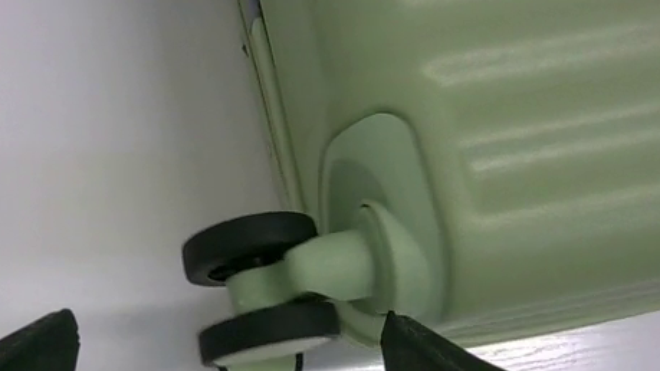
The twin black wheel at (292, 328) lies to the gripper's right.
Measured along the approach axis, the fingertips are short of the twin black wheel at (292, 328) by 3 cm.
